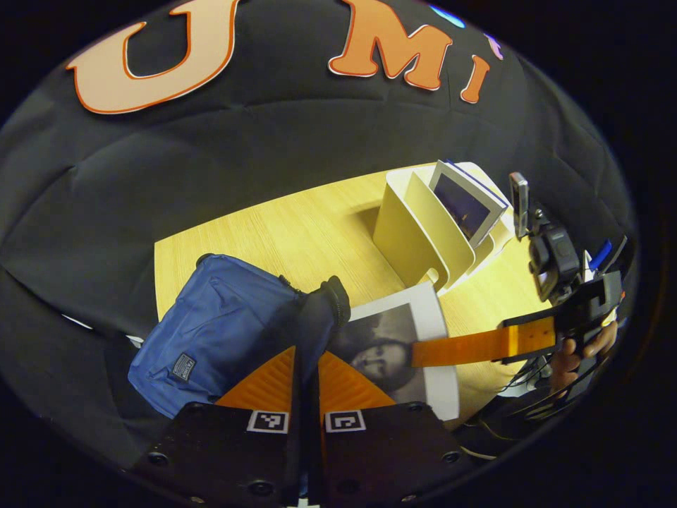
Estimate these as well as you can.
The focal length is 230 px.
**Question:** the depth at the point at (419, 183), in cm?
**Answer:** Around 41.2 cm

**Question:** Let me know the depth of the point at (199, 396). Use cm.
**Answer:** Around 19.9 cm

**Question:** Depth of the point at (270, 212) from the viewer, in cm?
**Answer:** Around 55.2 cm

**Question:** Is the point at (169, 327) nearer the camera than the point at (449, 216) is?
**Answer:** Yes

